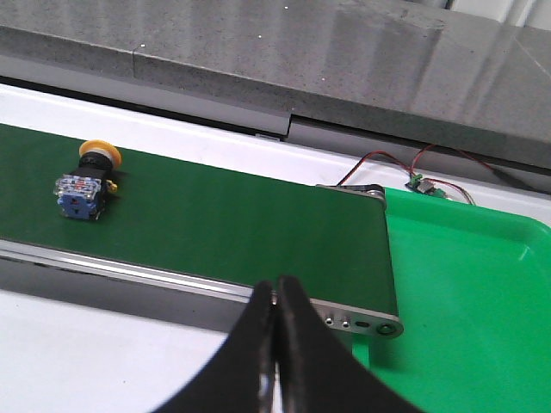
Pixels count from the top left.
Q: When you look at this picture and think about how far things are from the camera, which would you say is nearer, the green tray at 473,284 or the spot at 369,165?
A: the green tray at 473,284
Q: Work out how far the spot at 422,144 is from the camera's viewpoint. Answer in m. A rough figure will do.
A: 0.62 m
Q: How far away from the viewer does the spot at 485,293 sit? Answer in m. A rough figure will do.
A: 0.47 m
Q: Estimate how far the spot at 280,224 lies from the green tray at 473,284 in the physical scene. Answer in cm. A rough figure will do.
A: 24 cm
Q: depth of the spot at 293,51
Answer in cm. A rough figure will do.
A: 68 cm
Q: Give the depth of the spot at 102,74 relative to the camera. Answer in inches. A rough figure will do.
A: 24 in
